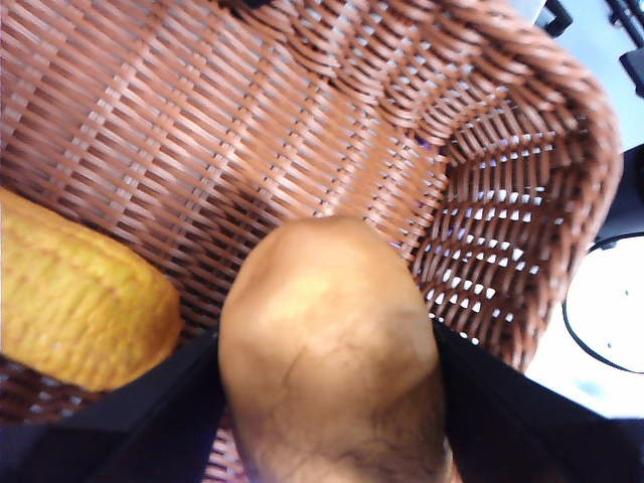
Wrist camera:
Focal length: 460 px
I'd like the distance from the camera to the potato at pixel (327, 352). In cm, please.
The depth is 9.6 centimetres.
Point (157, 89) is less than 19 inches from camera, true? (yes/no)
Yes.
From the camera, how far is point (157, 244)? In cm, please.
Roughly 19.6 centimetres from the viewpoint.
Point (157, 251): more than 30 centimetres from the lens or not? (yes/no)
No.
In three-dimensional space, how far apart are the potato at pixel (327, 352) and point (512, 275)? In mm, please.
roughly 131 millimetres
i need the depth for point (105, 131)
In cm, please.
It's roughly 18.7 centimetres from the lens.
